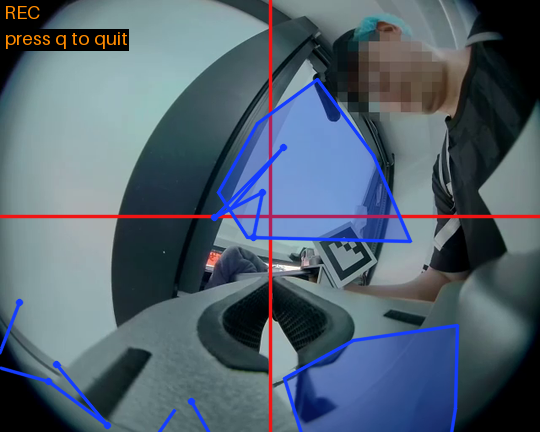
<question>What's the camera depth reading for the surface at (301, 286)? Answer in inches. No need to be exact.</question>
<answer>3 inches</answer>
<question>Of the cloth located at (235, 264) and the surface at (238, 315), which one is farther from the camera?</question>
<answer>the cloth located at (235, 264)</answer>
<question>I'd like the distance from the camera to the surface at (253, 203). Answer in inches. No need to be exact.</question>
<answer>15 inches</answer>
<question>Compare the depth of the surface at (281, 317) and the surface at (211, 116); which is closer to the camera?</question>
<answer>the surface at (281, 317)</answer>
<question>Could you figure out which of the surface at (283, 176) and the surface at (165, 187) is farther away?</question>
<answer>the surface at (283, 176)</answer>
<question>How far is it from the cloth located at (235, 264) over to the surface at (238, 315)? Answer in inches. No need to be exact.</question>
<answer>5 inches</answer>
